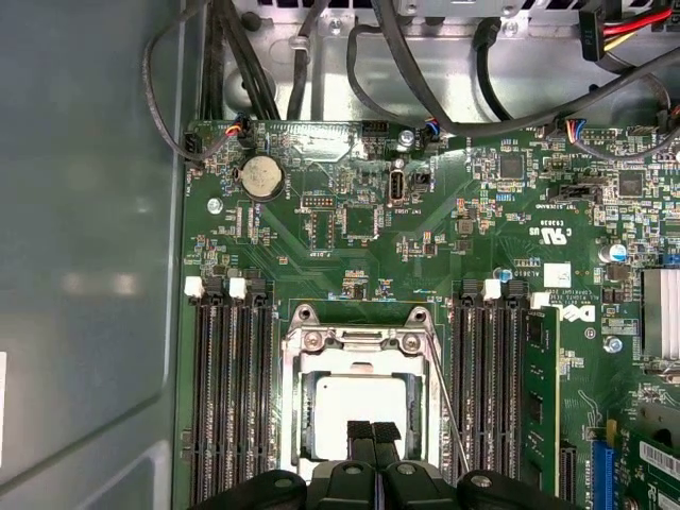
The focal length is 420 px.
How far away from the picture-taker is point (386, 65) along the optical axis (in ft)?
0.738

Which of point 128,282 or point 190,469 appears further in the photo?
point 190,469

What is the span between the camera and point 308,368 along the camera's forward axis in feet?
0.650

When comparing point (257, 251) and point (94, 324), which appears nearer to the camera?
point (94, 324)

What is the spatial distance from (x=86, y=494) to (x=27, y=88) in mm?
130

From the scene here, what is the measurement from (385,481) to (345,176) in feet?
0.465

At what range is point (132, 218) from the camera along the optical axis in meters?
0.167

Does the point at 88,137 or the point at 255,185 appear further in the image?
the point at 255,185

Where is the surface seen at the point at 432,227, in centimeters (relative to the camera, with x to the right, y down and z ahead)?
(4.5, -1.6, 20.6)

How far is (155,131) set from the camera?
185 millimetres

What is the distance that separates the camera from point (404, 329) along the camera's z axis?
0.653 feet

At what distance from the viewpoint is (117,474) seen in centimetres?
16.0

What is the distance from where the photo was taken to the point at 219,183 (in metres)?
0.210

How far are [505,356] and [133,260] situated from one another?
17.1 centimetres

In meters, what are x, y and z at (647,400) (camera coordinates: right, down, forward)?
(0.147, 0.066, 0.198)

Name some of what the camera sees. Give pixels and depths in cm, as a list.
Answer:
- cpu cover [356, 360]: 19.7 cm

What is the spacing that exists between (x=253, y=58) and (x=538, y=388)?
213 mm

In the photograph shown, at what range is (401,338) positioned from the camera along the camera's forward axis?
19.8cm
